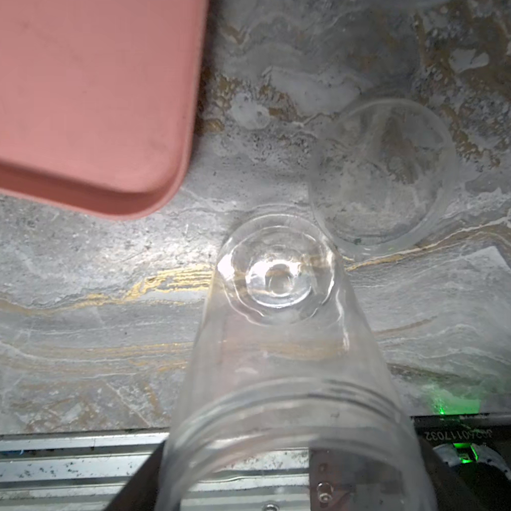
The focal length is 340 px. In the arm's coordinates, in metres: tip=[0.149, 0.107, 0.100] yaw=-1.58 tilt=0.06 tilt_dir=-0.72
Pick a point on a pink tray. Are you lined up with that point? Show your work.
Pink tray: pixel (17, 81)
Where the gripper would land: (290, 290)
Offset right in the image ~ -0.110 m
Offset up in the image ~ 0.094 m
Image right, in the arm's axes = (cos(yaw), sin(yaw)) = (cos(-1.58), sin(-1.58)) = (-0.009, -1.000)
Image up, in the arm's axes = (-sin(yaw), cos(yaw)) = (1.000, -0.009)
Move = offset right * image right + offset up * image up = -0.110 * (-0.009, -1.000) + 0.094 * (1.000, -0.009) = (0.095, 0.109) m
New position = tip + move = (0.149, 0.107) + (0.095, 0.109) = (0.244, 0.216) m
Length of the move = sqrt(0.095**2 + 0.109**2) = 0.145 m
Lined up (within 0.02 m)? 0.145 >= 0.02, so no
